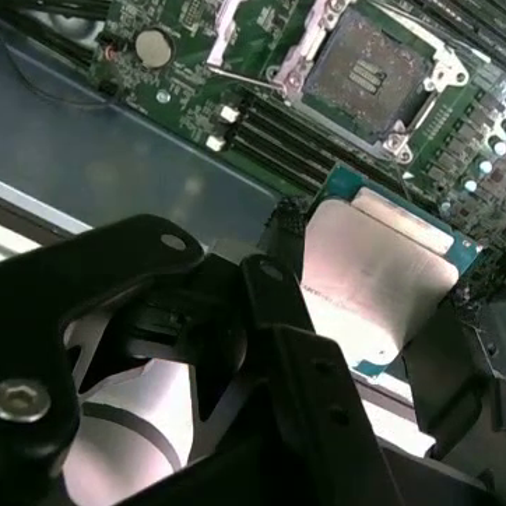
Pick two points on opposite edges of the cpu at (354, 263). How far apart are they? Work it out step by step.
True size ≈ 4.2 cm
Edges: (305, 227), (428, 317)
Apparent size = sqrt((428 - 305)^2 + (317 - 227)^2) = 152 px
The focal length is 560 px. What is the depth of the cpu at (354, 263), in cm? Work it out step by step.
Distance from the camera = focal length * true size / apparent size = 560 * 4.2 / 152 = 15.5 cm
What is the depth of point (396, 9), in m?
0.302
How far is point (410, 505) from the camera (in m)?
0.078
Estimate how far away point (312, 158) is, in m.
0.351
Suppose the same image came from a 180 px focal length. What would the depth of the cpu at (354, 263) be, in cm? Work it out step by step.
Distance from the camera = focal length * true size / apparent size = 180 * 4.2 / 152 = 5.0 cm
